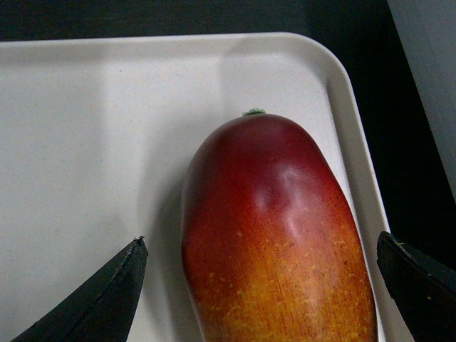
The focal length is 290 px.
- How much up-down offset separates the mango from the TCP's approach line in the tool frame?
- up by 19 millimeters
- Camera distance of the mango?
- approx. 75 millimeters
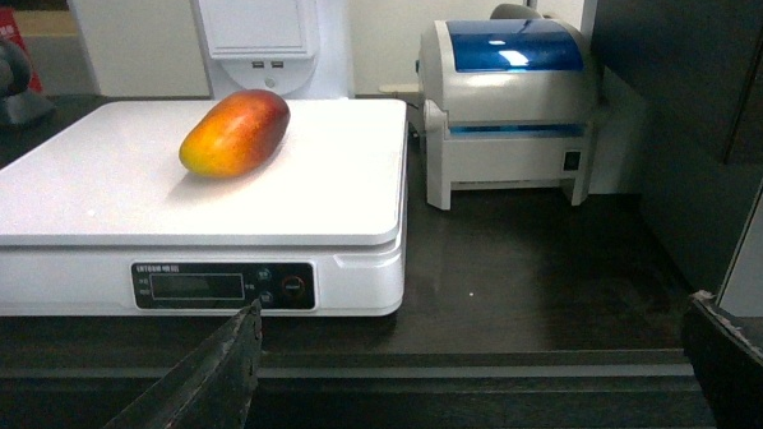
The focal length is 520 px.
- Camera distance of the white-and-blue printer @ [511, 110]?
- approx. 499 millimeters
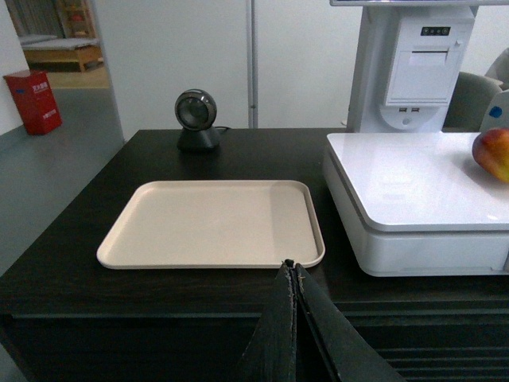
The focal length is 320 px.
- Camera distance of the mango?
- approx. 410 millimeters
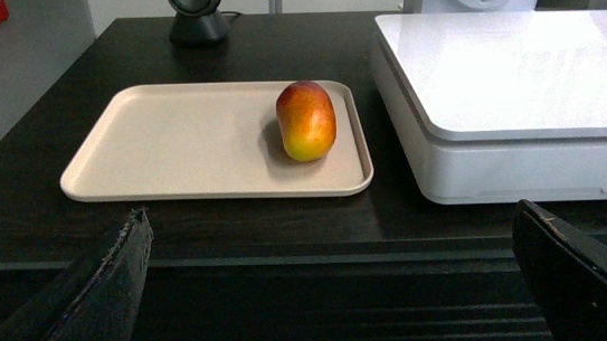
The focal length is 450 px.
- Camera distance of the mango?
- approx. 438 millimeters
